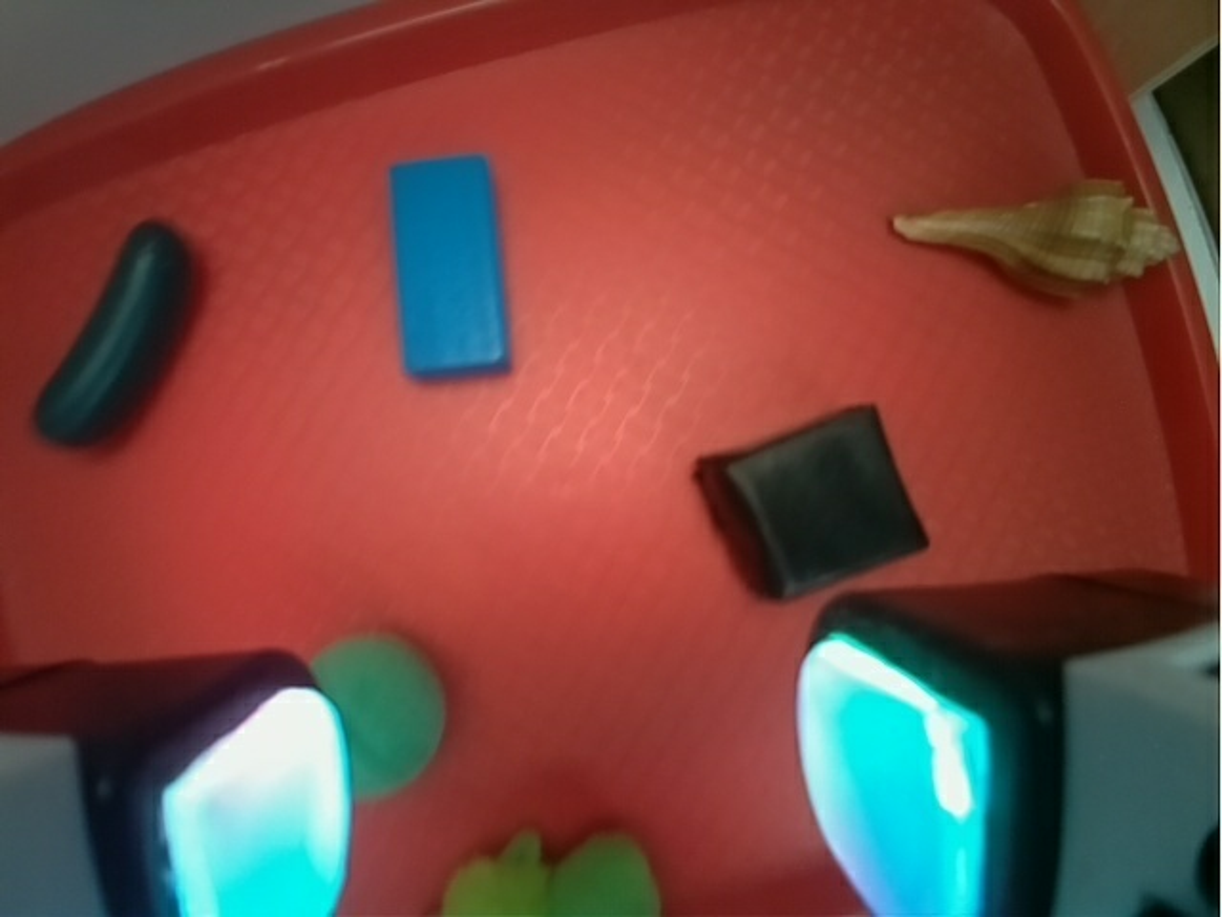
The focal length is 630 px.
- open gripper how much for the blue block at pixel (x=443, y=205) in centimetres? Round it. Tell me briefly.
- roughly 3 centimeters
- How long is the blue block at pixel (x=443, y=205) please in centimetres? Round it. Tell me briefly.
- I'd say 6 centimeters.
- Let me check the distance from the tray at pixel (x=707, y=161) to the blue block at pixel (x=443, y=205). Give it in centimetres. Round it. Tell me briefly.
- roughly 8 centimeters
